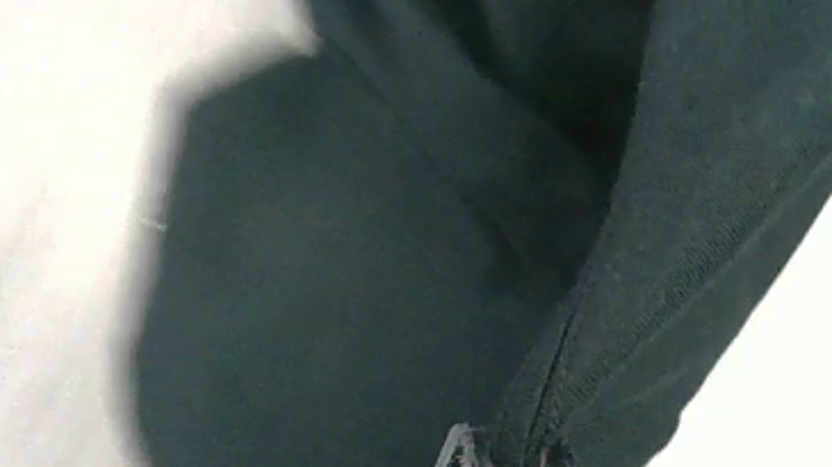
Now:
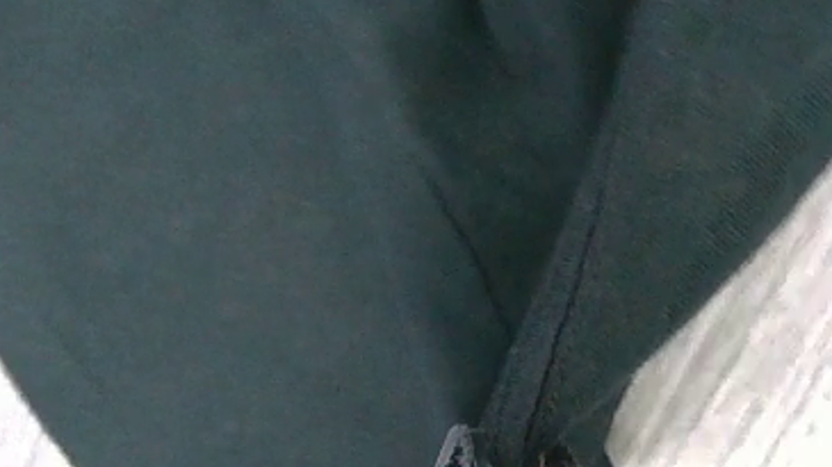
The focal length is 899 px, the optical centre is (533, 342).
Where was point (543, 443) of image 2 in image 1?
on the gripper
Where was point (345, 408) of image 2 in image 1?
out of view
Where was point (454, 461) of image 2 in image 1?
on the gripper
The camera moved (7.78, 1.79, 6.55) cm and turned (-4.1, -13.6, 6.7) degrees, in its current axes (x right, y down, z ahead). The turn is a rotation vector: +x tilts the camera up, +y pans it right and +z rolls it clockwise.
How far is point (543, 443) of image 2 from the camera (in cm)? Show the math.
Same point in image 1: it moves with the camera, so can't triangulate
Depth ≈ 14.3 cm
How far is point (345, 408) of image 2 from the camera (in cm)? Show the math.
Same point in image 1: out of view, so can't triangulate
Depth ≈ 20.6 cm
